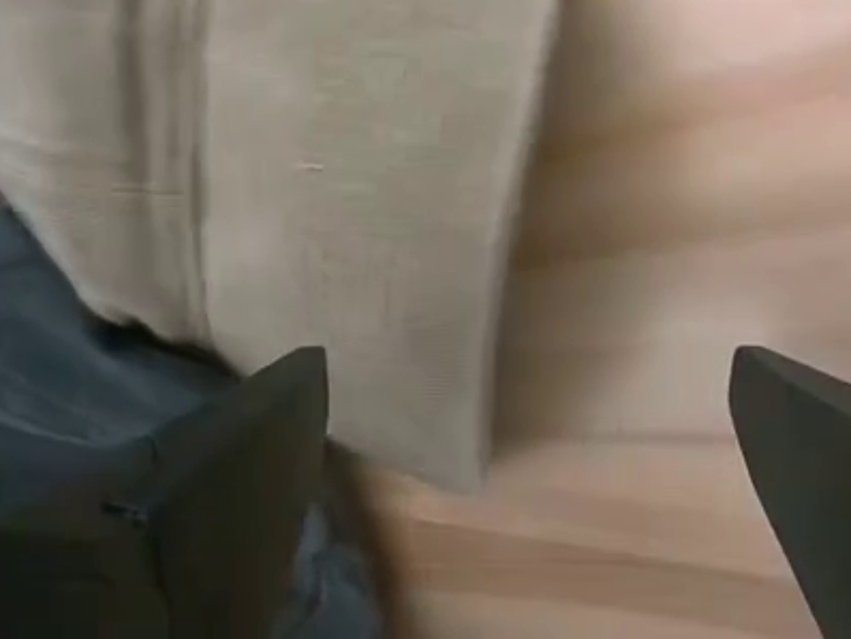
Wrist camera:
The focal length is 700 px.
Input: Along the camera's left-right direction, which way would the tan hat seen at x=328, y=127 have to move to get farther from the dark hat seen at x=28, y=383: left or right?
Output: right
Input: If a caption for this image read 'the dark hat seen at x=28, y=383 is on the left, the tan hat seen at x=328, y=127 is on the right', would the caption contain an error?
Output: no
